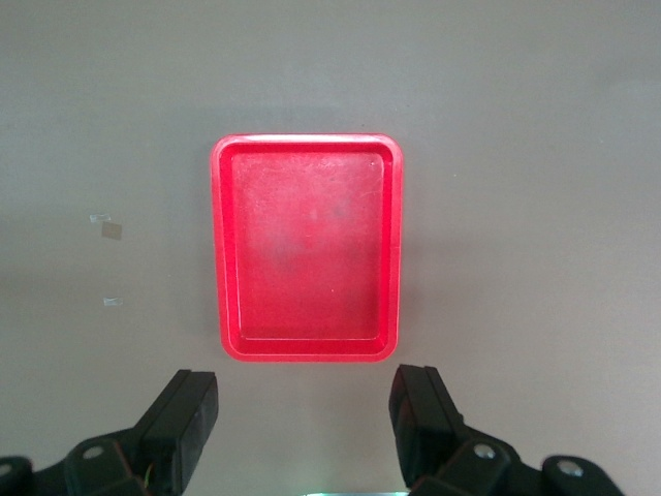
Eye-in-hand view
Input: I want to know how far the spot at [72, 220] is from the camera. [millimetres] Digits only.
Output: 594
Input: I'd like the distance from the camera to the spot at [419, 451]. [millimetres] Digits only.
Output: 183
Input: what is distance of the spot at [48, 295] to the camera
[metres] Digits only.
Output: 0.618
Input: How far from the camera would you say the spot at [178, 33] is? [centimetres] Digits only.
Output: 54.2
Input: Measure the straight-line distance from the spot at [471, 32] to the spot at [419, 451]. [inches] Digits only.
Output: 21.5
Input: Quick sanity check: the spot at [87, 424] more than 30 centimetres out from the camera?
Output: yes
